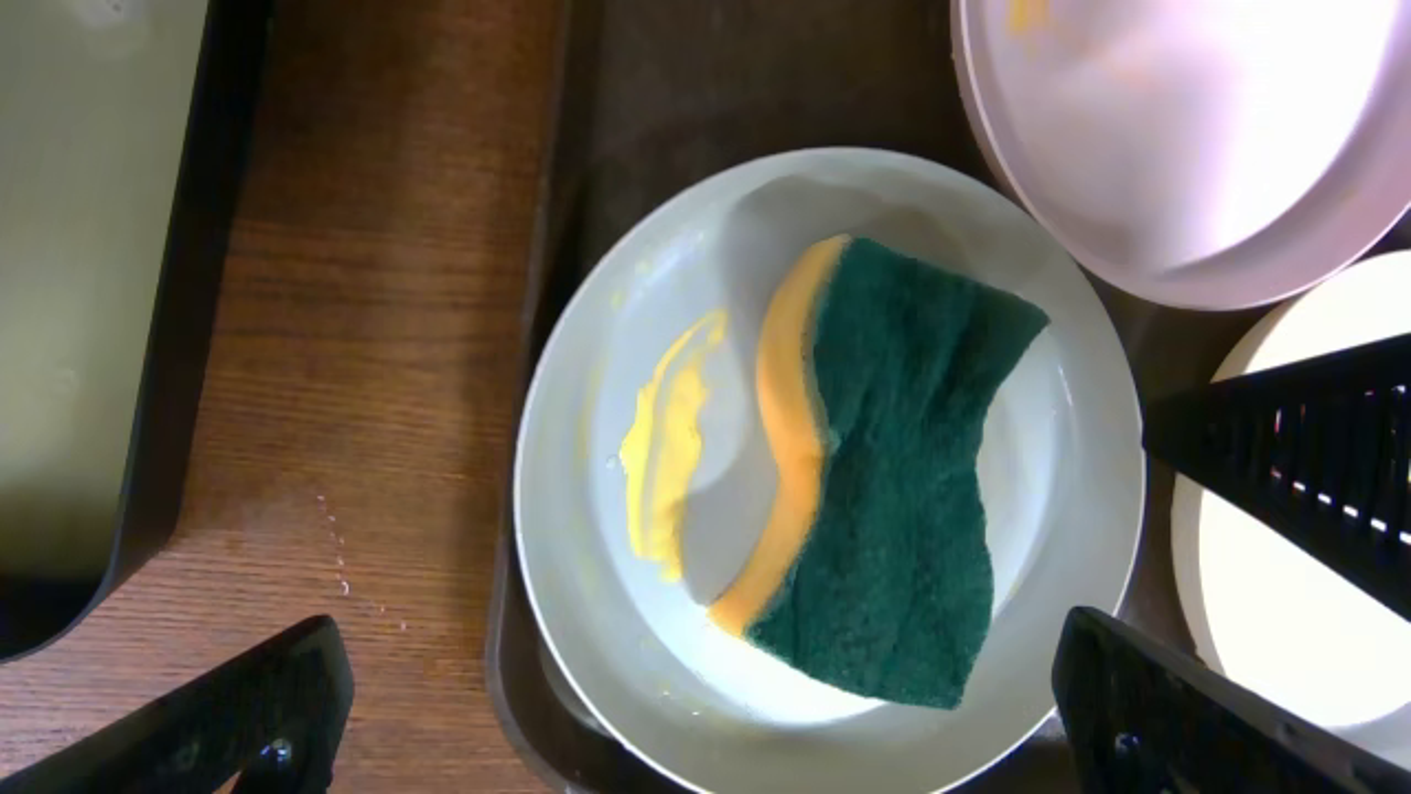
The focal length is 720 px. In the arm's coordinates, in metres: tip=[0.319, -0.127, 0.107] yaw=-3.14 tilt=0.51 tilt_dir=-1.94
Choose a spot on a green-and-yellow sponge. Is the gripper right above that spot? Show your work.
Green-and-yellow sponge: at (896, 462)
Spot straight below the gripper: (624, 523)
Offset right in the image ≈ 0.066 m
Offset up in the image ≈ 0.020 m
Image right, in the arm's axes = (cos(yaw), sin(yaw)) = (cos(-3.14), sin(-3.14)) = (-1.000, -0.002)
Image up, in the arm's axes = (-sin(yaw), cos(yaw)) = (0.002, -1.000)
Move = offset right × image right + offset up × image up = 0.066 × (-1.000, -0.002) + 0.020 × (0.002, -1.000) = (-0.066, -0.020) m
New position = tip + move = (0.319, -0.127) + (-0.066, -0.020) = (0.253, -0.147) m
Length of the move = √((-0.066)² + (-0.020)²) = 0.069 m
Lined up (within 0.02 m)? 0.069 ≥ 0.02, so no
